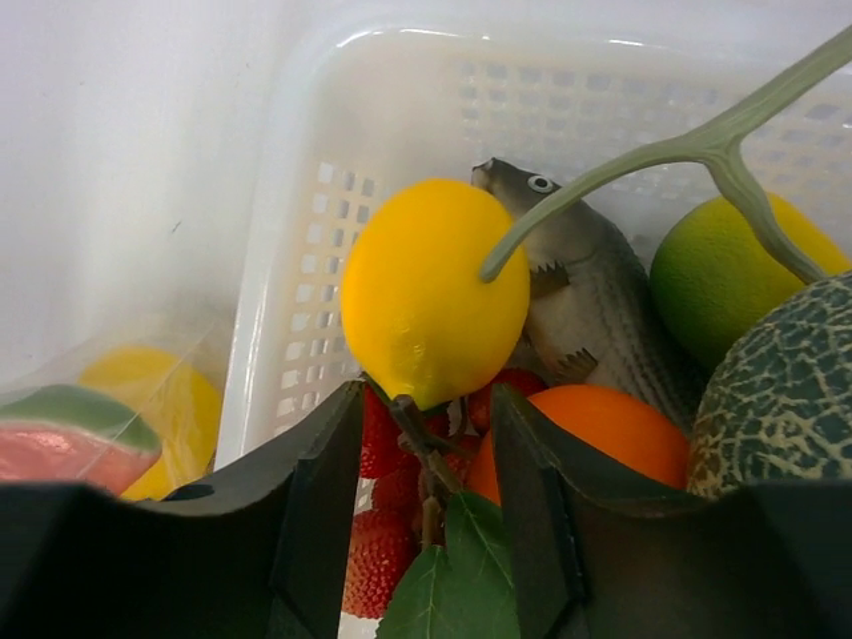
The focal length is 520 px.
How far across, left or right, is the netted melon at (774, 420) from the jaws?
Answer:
right by 7.0 centimeters
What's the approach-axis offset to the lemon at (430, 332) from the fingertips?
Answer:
1.7 centimeters
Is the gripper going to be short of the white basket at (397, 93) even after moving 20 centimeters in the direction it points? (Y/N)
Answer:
N
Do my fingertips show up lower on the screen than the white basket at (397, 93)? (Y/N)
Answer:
Y
